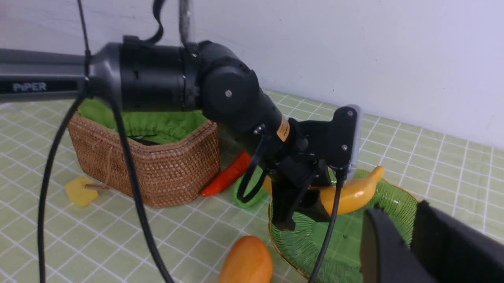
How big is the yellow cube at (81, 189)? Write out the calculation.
Actual span: about 5.2 cm
Edges: (74, 179), (91, 202)
Span in the image = sqrt((91 - 74)^2 + (202 - 179)^2) = 29 px
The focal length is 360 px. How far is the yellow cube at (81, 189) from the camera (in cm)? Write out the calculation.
Distance from the camera = focal length * actual span / span in the image = 360 * 5.2 / 29 = 64.6 cm
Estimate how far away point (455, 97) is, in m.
0.74
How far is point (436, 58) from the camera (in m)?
0.72
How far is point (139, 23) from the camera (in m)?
1.06
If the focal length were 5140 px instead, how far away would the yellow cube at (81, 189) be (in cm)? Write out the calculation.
Distance from the camera = focal length * actual span / span in the image = 5140 * 5.2 / 29 = 921.7 cm
